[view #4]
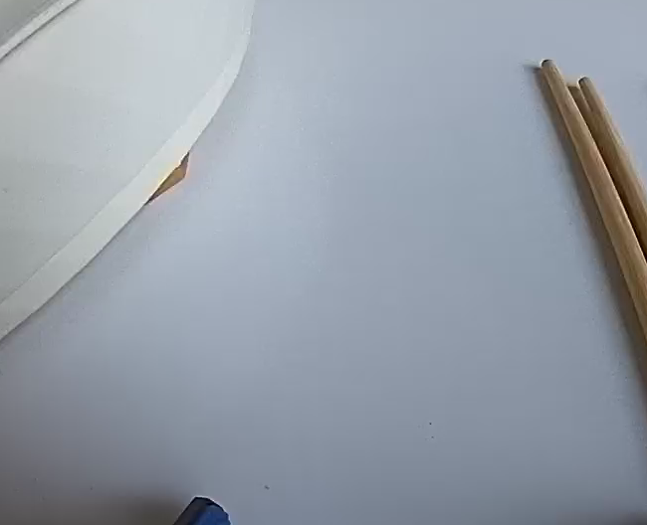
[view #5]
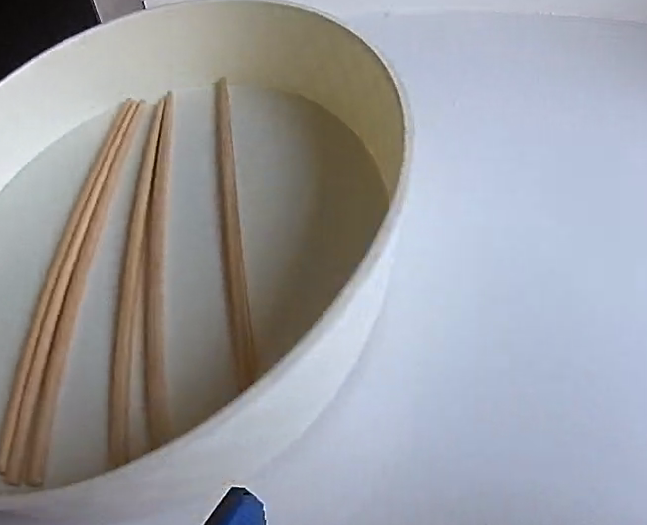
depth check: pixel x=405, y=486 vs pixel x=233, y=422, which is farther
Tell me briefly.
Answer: The farther one is pixel x=405, y=486.
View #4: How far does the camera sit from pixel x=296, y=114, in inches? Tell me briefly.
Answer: About 7.8 inches.
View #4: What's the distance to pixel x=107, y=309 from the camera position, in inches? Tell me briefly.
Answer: About 6.4 inches.
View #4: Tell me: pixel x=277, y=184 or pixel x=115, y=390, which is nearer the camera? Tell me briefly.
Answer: Pixel x=115, y=390, it seems.
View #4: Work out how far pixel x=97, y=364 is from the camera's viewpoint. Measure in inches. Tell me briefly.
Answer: I'd estimate 6.0 inches.
